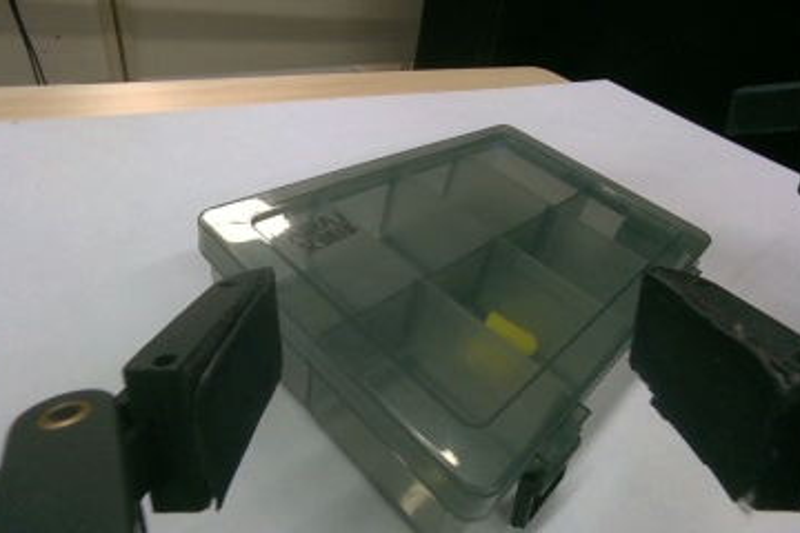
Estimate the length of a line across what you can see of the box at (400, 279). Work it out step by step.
True size: about 13.5 cm
Endpoints: (263, 193), (584, 396)
Size in the image = sqrt((584 - 263)^2 + (396 - 193)^2) = 380 px
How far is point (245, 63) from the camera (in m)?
1.445
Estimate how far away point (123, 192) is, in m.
0.243
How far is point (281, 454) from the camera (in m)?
0.157
